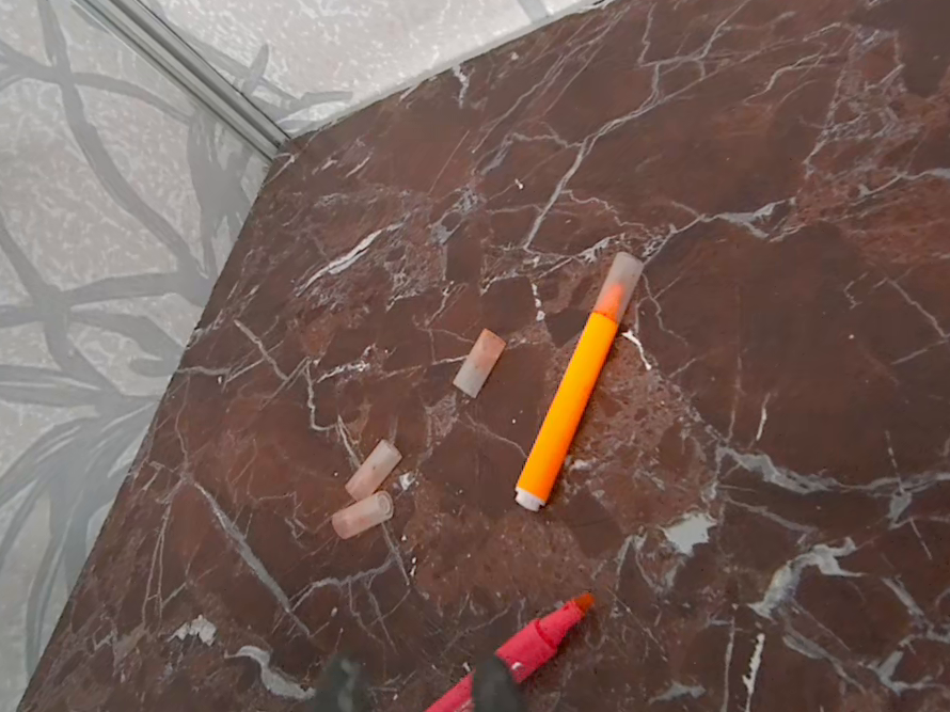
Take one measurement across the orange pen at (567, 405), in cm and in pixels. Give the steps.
True size ≈ 13.3 cm
Edge pixels: (526, 507), (629, 256)
Size in the image = sqrt((629 - 526)^2 + (507 - 256)^2) = 271 px
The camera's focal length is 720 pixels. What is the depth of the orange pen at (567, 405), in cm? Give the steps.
Distance from the camera = focal length * true size / size in the image = 720 * 13.3 / 271 = 35.3 cm
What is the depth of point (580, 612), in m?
0.306
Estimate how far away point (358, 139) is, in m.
0.714
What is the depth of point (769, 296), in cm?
32.9
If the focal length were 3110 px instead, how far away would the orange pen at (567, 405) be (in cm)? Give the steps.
Distance from the camera = focal length * true size / size in the image = 3110 * 13.3 / 271 = 152.6 cm
